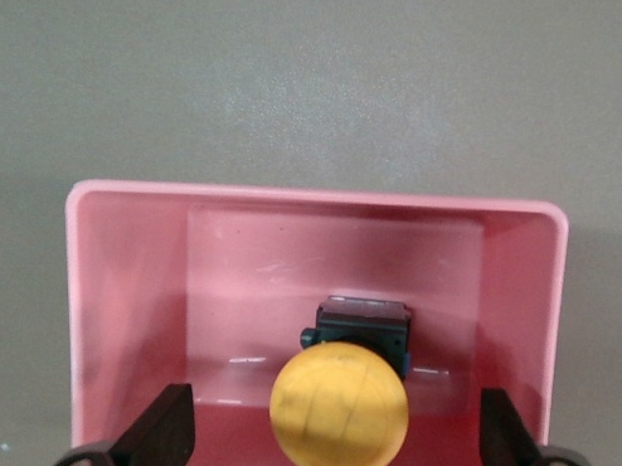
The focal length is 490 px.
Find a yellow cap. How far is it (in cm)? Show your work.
Location: (338, 402)
Opposite edges: (270, 411), (407, 411)
Apparent span = 407 - 270 = 137 px
True span ≈ 3.8 cm
Distance from the camera = focal length · true span / apparent span = 490 · 3.8 / 137 = 13.6 cm
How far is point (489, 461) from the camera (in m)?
0.135
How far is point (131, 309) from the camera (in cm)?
16.7
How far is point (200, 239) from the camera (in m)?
0.208
